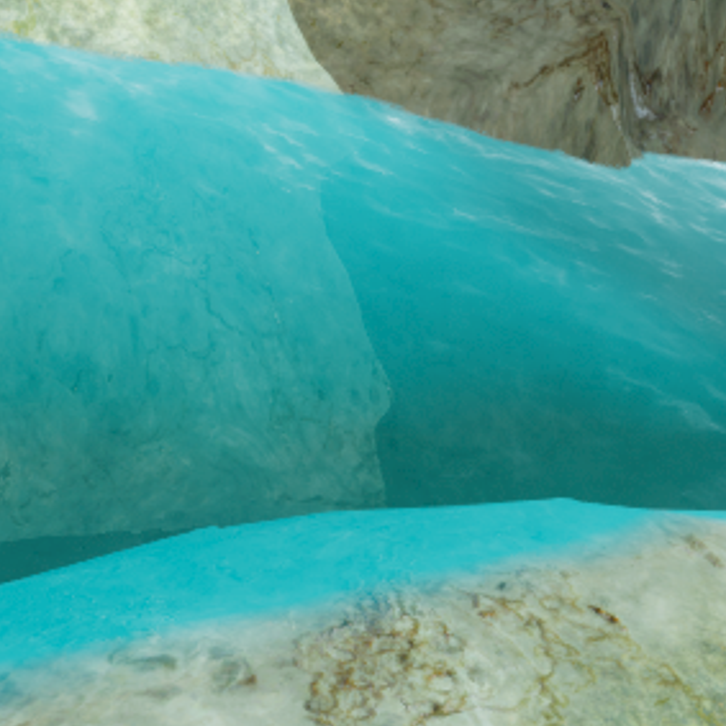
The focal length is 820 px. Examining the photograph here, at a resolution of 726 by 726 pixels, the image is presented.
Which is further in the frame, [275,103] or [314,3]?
[314,3]

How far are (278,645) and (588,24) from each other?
1619 centimetres

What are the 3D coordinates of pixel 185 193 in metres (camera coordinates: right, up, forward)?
(-2.90, 2.74, 15.40)

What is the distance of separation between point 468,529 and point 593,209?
38.8 ft

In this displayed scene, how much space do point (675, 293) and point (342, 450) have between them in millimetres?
8602

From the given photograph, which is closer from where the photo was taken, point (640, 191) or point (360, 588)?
point (360, 588)

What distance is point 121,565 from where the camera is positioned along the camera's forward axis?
679cm

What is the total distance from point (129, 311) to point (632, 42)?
12.4m

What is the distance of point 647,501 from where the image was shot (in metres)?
16.2

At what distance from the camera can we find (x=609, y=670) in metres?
5.48

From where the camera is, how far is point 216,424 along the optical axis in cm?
1427

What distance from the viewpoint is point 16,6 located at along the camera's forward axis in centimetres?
1588

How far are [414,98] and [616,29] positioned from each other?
15.3 ft

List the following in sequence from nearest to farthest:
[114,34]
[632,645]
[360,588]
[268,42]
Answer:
1. [632,645]
2. [360,588]
3. [114,34]
4. [268,42]

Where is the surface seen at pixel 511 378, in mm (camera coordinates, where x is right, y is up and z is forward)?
(3217, -385, 17396)

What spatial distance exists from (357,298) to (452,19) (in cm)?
670

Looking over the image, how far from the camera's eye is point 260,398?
14.7m

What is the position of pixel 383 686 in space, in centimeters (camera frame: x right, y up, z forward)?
(13, -213, 515)

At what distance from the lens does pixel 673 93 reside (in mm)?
19761

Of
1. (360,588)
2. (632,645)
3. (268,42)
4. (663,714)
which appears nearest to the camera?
(663,714)

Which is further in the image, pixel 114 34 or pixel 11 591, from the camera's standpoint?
pixel 114 34

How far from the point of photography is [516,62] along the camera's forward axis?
57.7 feet

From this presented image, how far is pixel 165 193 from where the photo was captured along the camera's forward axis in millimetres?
15242
